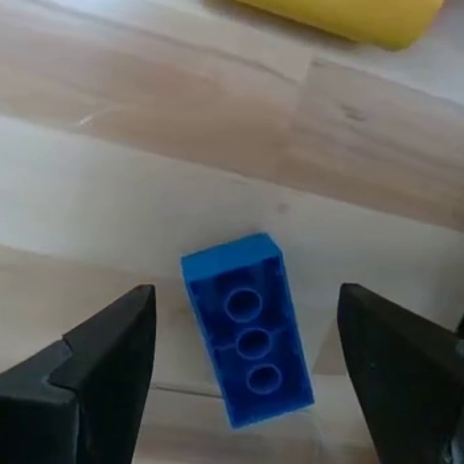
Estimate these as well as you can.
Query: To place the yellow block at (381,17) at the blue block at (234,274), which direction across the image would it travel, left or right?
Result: Left
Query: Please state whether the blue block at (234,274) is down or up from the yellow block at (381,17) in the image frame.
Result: Down
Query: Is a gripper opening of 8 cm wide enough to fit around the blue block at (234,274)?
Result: Yes
